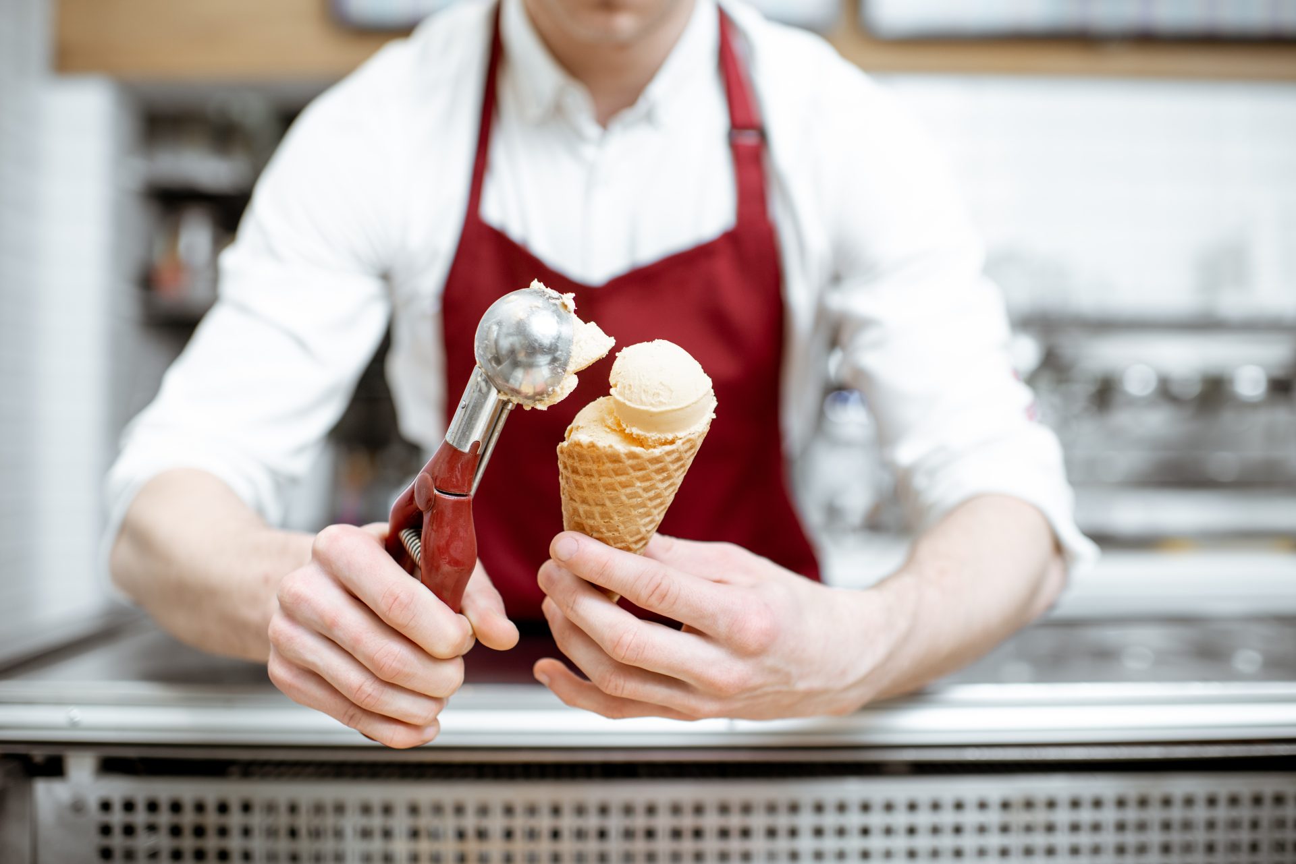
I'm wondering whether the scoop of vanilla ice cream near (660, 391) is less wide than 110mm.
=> yep
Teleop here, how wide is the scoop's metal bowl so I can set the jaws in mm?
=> 45
